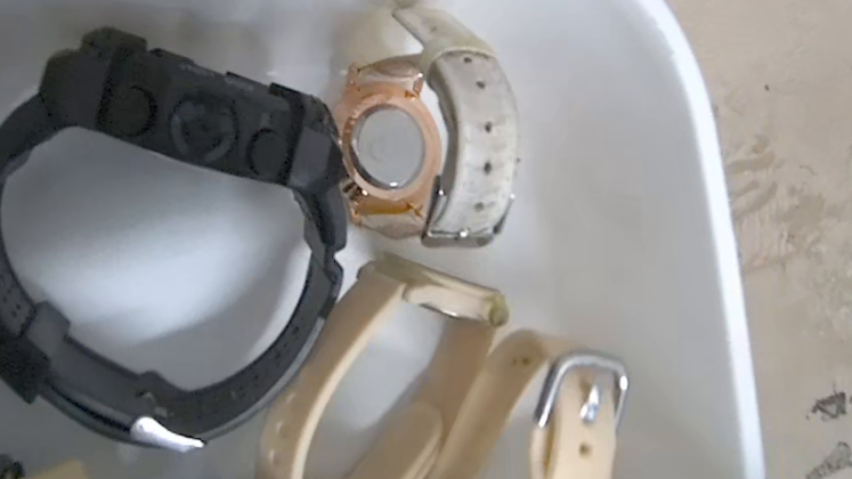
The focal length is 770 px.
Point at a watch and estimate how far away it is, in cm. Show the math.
Location: (226, 123)
Endpoints: (72, 417), (224, 74)
Size in the image = sqrt((224 - 72)^2 + (417 - 74)^2) = 375 px
True size: about 7.0 cm
Distance = focal length * true size / size in the image = 770 * 7.0 / 375 = 14.4 cm
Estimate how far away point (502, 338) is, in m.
0.20
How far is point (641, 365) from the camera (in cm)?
18.0
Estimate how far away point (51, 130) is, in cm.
13.3
